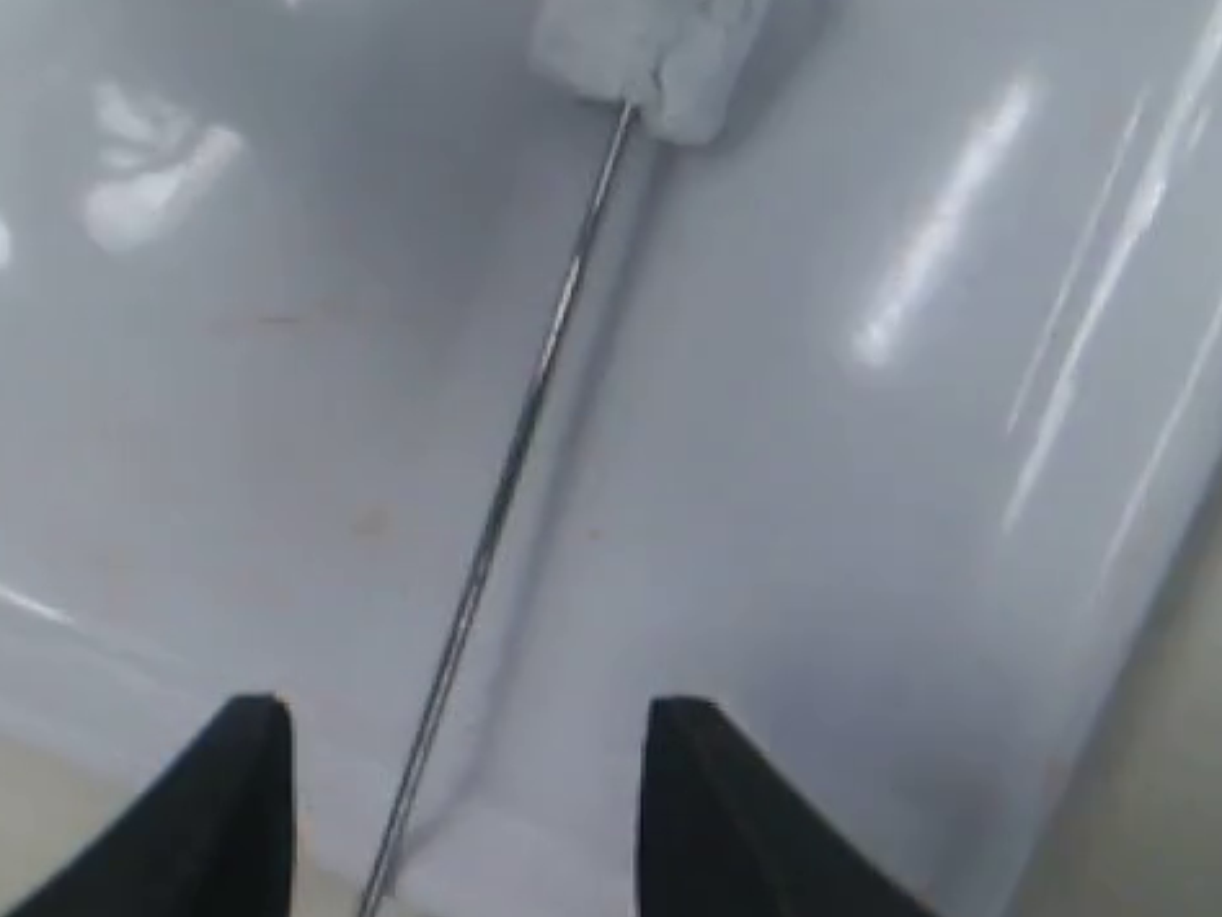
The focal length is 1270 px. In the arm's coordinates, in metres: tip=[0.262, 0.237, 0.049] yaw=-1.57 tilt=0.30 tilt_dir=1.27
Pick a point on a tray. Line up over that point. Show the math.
Tray: pixel (174, 192)
Going straight down, the gripper lands at: (588, 571)
Offset right in the image: about -0.063 m
Offset up in the image: about 0.049 m
Image right, in the arm's axes = (cos(yaw), sin(yaw)) = (cos(-1.57), sin(-1.57)) = (0.001, -1.000)
Image up, in the arm's axes = (-sin(yaw), cos(yaw)) = (1.000, 0.001)
Move = offset right * image right + offset up * image up = -0.063 * (0.001, -1.000) + 0.049 * (1.000, 0.001) = (0.049, 0.063) m
New position = tip + move = (0.262, 0.237) + (0.049, 0.063) = (0.311, 0.300) m
Length of the move = sqrt(0.049^2 + 0.063^2) = 0.080 m
Lined up already (within 0.02 m)? 0.080 >= 0.02, so no
